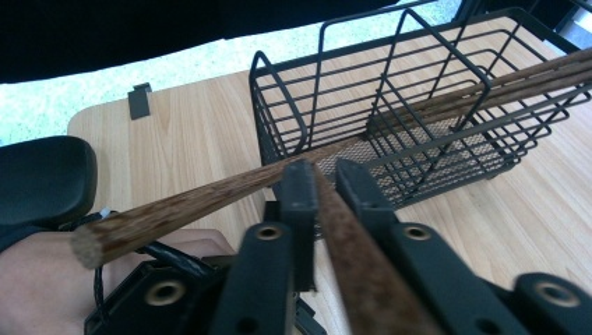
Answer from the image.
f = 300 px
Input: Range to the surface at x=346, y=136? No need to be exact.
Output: around 12 inches
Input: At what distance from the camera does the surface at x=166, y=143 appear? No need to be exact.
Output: around 12 inches
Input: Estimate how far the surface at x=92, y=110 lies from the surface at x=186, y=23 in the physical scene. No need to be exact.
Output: around 32 inches
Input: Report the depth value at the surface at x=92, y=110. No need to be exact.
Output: around 13 inches
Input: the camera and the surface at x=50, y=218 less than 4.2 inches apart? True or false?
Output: false
